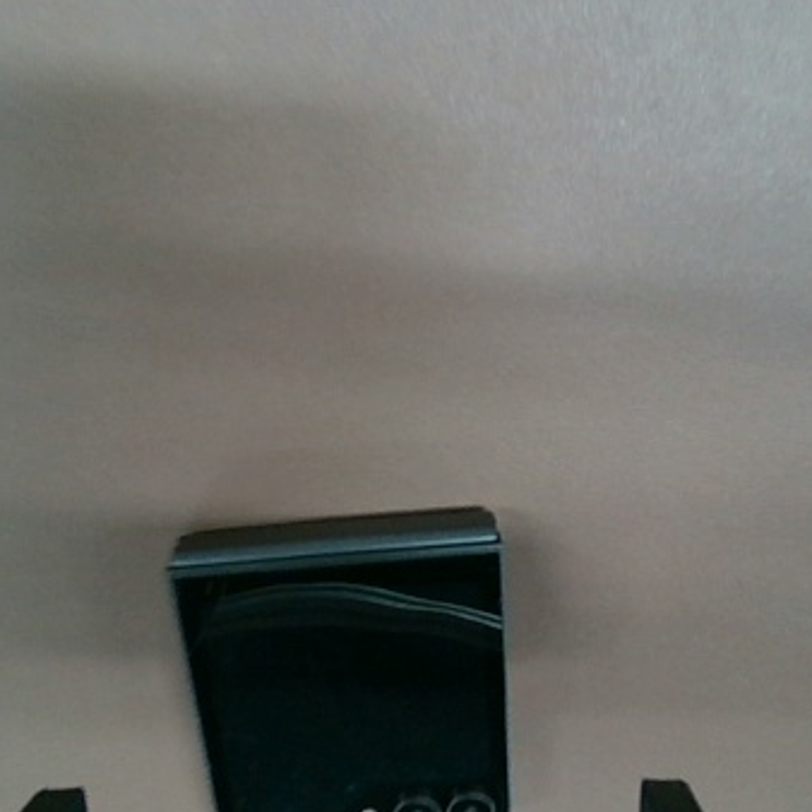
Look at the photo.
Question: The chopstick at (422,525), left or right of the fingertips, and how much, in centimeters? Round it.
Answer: not visible

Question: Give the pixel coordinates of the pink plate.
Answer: not in this picture

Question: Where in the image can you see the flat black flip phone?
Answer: (344,681)

